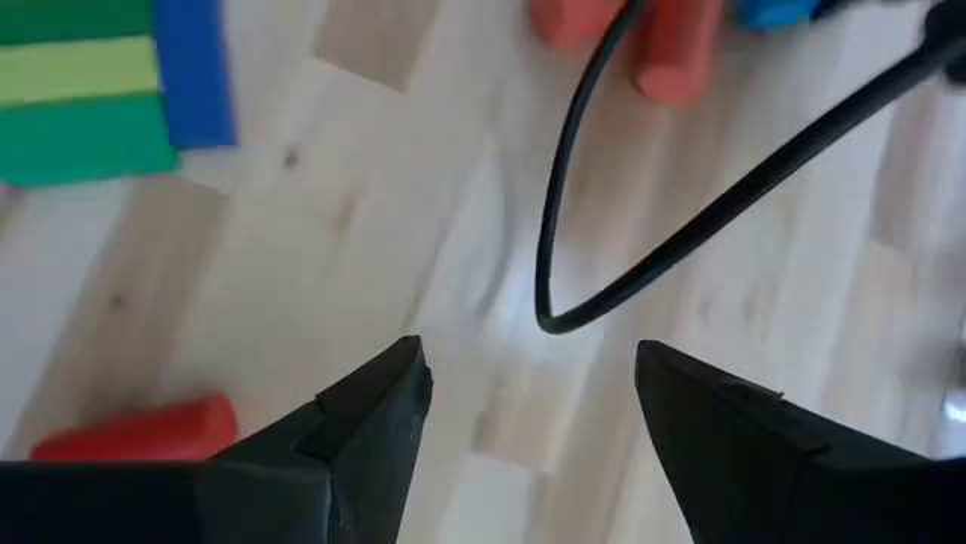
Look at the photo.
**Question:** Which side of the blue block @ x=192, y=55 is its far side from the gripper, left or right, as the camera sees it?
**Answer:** left

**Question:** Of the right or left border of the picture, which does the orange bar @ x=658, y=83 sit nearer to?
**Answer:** right

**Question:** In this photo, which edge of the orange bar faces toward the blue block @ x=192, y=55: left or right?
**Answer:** left

